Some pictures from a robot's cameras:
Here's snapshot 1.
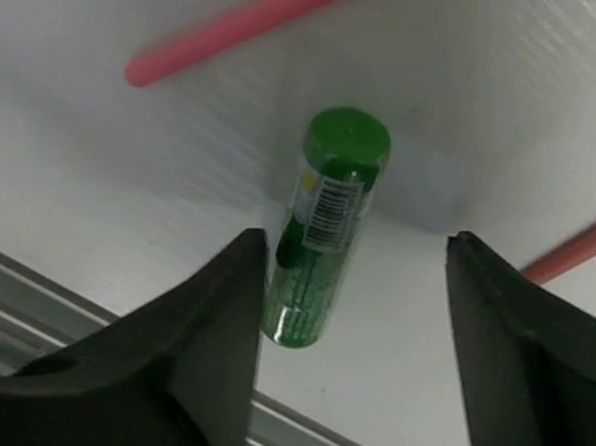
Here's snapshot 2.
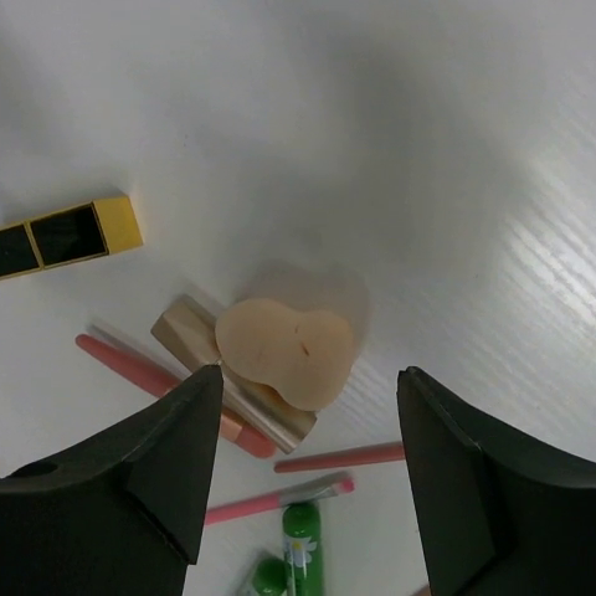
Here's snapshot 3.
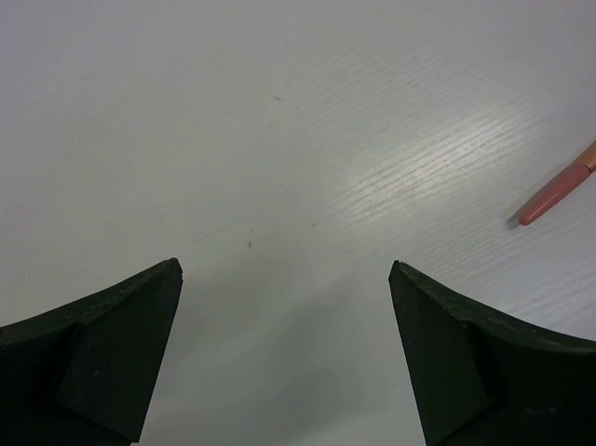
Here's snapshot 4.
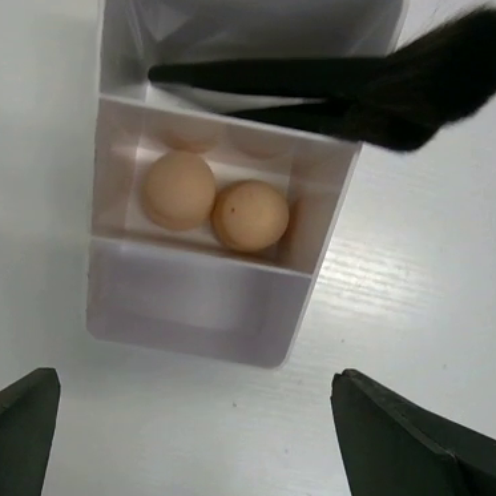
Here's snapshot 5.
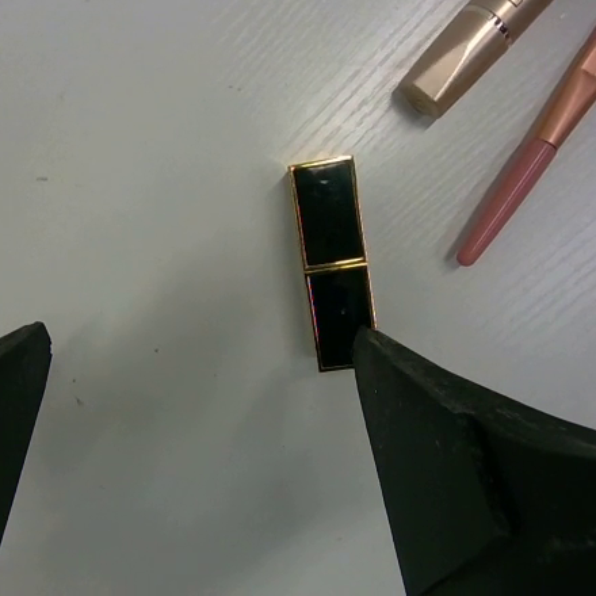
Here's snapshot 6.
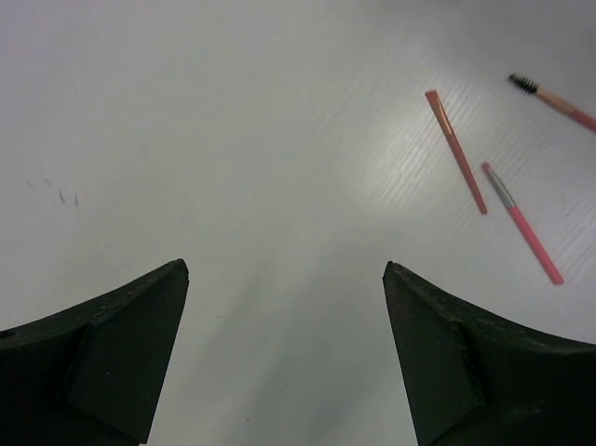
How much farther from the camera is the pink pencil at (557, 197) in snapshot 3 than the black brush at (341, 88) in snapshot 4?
1.6 inches
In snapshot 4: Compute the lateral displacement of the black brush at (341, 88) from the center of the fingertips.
1.9 inches right
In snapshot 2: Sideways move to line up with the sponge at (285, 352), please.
0.4 inches left
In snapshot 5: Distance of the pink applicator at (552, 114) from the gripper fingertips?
5.8 inches
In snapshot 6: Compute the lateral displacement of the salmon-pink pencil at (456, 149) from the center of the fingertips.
5.0 inches right
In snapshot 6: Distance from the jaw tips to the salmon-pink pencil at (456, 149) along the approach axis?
5.6 inches
